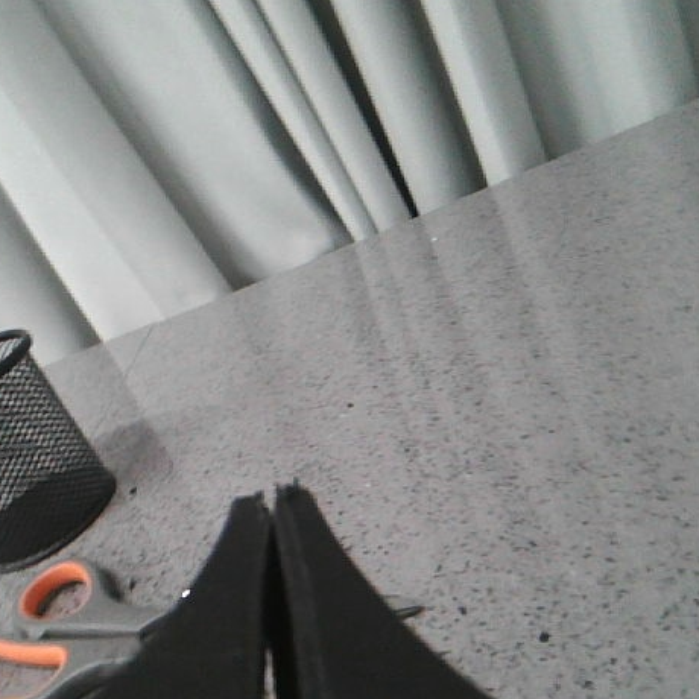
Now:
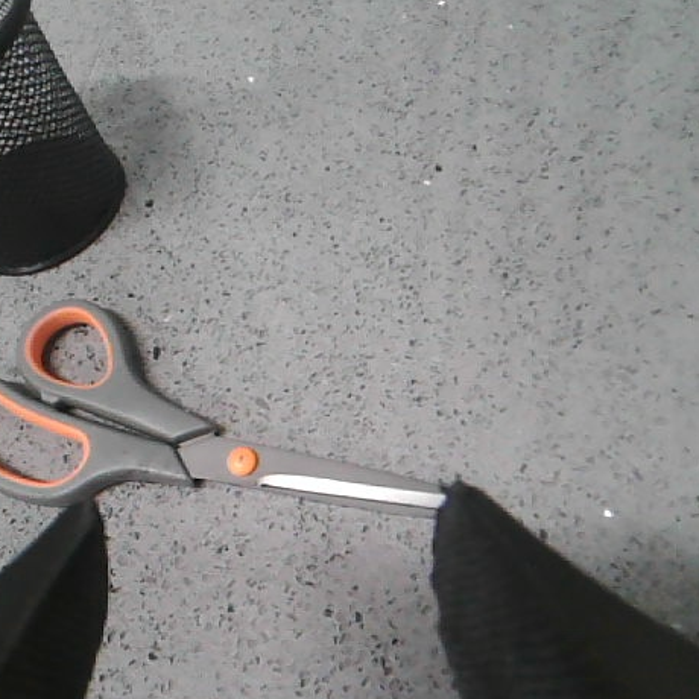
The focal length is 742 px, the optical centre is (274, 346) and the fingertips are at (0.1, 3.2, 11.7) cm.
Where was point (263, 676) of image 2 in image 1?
out of view
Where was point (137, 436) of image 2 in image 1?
[107, 638]
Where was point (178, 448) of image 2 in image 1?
[142, 636]
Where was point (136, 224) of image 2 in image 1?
[121, 507]
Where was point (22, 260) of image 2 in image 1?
[27, 553]
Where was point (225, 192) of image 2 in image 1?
[192, 466]
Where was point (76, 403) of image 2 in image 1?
[58, 631]
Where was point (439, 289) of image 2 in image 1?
[358, 473]
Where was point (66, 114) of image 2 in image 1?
[64, 438]
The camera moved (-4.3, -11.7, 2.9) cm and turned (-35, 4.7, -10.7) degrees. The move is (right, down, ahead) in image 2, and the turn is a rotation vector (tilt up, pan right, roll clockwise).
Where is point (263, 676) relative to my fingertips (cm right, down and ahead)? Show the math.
In image 1: out of view, so can't triangulate
Depth by eye ≈ 21.8 cm
Right of the camera = (x - centre x) * depth / focal length = (263 - 274) * 21.8 / 742 = -0.3 cm
Down from the camera = (y - centre y) * depth / focal length = (676 - 346) * 21.8 / 742 = 9.7 cm
Offset = (right, down, depth) - fingertips = (-0.3, 9.7, 21.8) - (0.1, 3.2, 11.7) = (-0.4, 6.5, 10.1) cm
Between the fingers? no
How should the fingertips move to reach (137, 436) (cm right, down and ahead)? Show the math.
In image 1: (107, 638)
Lens distortion: small
Without the rotation = (107, 638) rotated by (35, -4.7, 10.7) degrees = (38, 129)
Disparity in y = 129 - 436 = -307 px
Pixels from centre = 129 - 346 = -217 px
Depth = (focal length * move down - pixels from centre * move ahead) / disparity = (742 * (-11.7) - (-217) * 2.9) / (-307) = (-8681.4 - (-629.3)) / (-307) = -8052.1 / (-307) = 26.2 cm
Right of the camera = (x - centre x) * depth / focal length = (137 - 274) * 26.2 / 742 = -4.8 cm
Down from the camera = (y - centre y) * depth / focal length = (436 - 346) * 26.2 / 742 = 3.2 cm
Offset = (right, down, depth) - fingertips = (-4.8, 3.2, 26.2) - (0.1, 3.2, 11.7) = (-4.9, 0.0, 14.5) cm
Between the fingers? no
